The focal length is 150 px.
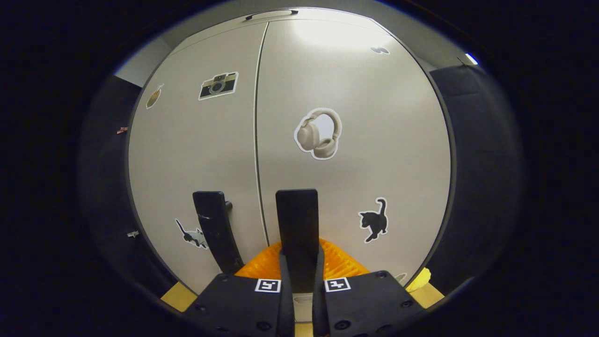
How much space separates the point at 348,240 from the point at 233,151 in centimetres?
16.3

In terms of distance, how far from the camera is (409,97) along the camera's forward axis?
132 mm

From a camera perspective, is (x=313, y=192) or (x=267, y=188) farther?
(x=267, y=188)

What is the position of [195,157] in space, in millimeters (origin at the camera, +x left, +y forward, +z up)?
(119, 141, 19)

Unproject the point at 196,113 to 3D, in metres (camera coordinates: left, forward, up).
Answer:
(0.127, 0.138, 0.082)

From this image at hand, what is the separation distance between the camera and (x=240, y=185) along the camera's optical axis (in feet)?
0.464

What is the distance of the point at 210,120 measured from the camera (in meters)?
0.138

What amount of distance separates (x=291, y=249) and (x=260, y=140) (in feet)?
0.372

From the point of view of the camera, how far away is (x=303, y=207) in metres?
0.105

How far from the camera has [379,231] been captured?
145 mm

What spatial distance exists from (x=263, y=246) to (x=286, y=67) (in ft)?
0.764

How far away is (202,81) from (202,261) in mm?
299

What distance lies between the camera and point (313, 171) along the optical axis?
13.9cm

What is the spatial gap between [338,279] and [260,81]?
8.18 inches

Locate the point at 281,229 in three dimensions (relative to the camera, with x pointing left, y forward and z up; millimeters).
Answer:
(14, 107, -50)

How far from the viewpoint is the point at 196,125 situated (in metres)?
0.139

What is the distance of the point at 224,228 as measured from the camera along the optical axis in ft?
0.347

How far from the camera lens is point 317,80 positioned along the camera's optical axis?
133 millimetres

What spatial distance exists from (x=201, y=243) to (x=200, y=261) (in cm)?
5.4
